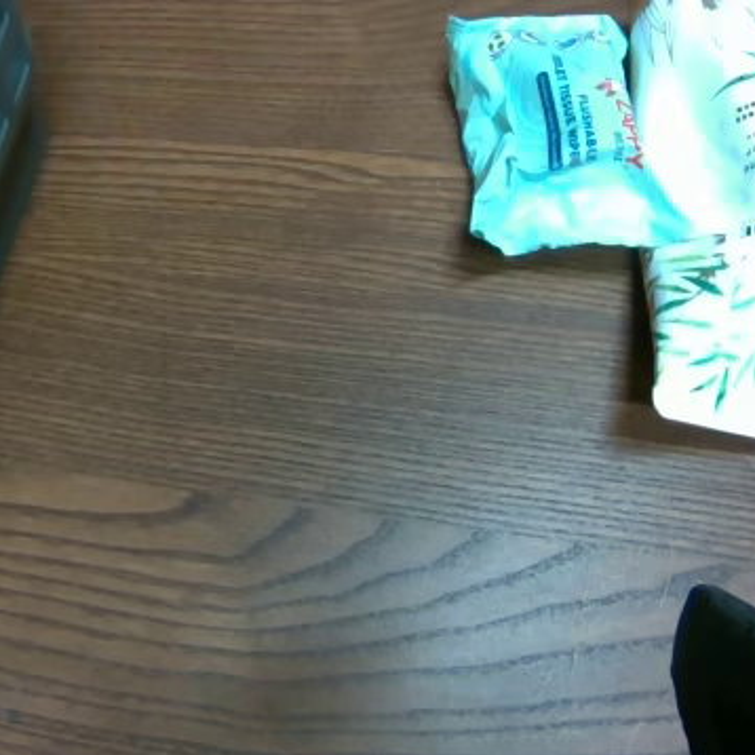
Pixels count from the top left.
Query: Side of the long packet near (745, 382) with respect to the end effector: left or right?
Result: Right
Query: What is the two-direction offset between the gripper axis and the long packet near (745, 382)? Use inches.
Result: 5.8in to the right and 1.1in down
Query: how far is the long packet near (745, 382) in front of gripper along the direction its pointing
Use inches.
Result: 5.2in
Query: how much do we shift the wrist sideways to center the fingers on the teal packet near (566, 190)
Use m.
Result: 0.096m to the right
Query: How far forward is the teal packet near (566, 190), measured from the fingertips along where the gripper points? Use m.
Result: 0.186m
